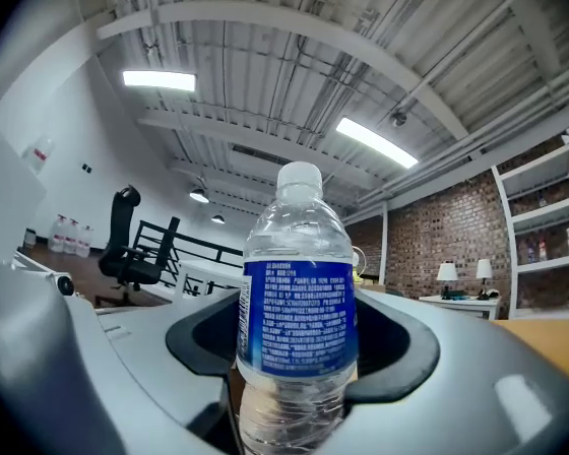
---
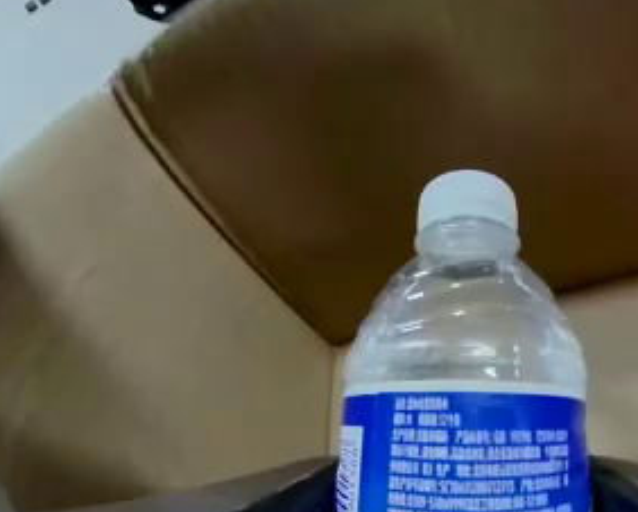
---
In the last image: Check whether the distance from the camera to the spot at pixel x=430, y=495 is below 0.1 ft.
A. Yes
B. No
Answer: B.
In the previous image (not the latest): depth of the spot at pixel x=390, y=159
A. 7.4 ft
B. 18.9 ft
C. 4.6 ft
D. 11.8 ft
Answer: A.
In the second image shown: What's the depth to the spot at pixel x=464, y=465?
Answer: 0.2 ft
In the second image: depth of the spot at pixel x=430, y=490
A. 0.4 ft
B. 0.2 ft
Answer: B.
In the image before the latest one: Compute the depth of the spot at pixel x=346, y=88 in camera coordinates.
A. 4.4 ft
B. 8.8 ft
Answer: A.
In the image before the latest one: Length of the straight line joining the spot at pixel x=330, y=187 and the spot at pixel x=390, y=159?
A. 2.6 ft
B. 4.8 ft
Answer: B.
